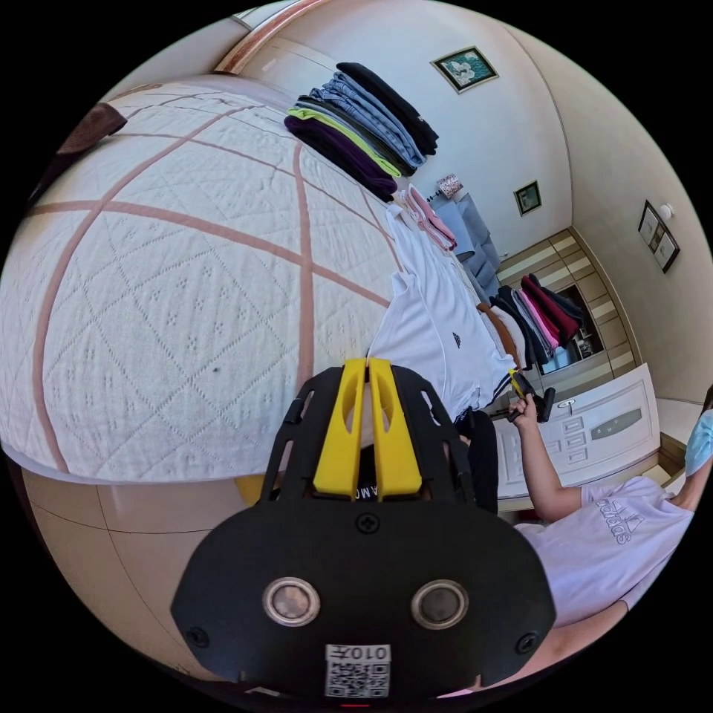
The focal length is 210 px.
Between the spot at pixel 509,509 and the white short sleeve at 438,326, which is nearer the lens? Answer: white short sleeve at 438,326
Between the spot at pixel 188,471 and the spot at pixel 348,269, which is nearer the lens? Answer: spot at pixel 188,471
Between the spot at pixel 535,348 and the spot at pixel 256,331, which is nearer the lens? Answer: spot at pixel 256,331
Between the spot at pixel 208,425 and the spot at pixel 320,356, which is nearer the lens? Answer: spot at pixel 208,425
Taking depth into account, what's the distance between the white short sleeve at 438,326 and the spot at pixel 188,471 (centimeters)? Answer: 42.8
